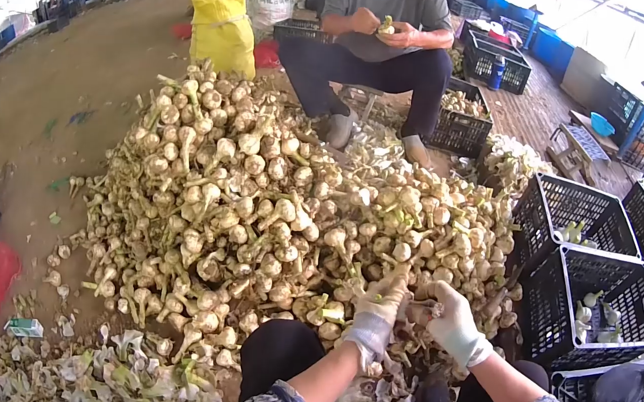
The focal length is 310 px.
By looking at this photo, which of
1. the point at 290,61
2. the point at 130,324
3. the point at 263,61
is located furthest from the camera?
the point at 263,61

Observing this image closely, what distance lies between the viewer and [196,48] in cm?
133.8

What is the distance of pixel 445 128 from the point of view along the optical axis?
1269mm

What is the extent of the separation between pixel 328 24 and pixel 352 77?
288 millimetres

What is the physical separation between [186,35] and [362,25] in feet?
6.438

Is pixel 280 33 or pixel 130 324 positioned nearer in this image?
pixel 130 324

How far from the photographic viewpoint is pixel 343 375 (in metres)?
0.366

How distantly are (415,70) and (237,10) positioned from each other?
910mm

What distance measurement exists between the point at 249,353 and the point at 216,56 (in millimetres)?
1384

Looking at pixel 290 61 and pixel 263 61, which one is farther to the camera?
pixel 263 61

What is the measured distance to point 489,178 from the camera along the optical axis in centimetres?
116.2

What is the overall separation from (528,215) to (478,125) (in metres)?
0.515

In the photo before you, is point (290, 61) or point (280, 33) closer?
point (290, 61)

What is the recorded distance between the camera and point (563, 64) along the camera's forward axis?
2158 millimetres

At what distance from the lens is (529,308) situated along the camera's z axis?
2.322ft

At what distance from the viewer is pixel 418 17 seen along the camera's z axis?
0.990 m

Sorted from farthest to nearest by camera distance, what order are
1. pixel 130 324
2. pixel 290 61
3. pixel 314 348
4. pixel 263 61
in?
1. pixel 263 61
2. pixel 290 61
3. pixel 130 324
4. pixel 314 348

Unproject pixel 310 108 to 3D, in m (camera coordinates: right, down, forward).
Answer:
(-0.054, -0.406, 1.323)

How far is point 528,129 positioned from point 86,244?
2.040 m

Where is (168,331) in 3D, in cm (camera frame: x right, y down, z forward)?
(-43.1, 36.6, 74.0)

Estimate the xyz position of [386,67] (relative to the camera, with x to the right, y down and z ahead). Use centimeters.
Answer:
(25.7, -53.7, 115.8)

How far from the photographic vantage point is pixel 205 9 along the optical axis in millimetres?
1168

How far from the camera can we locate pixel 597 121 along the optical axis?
1267 millimetres
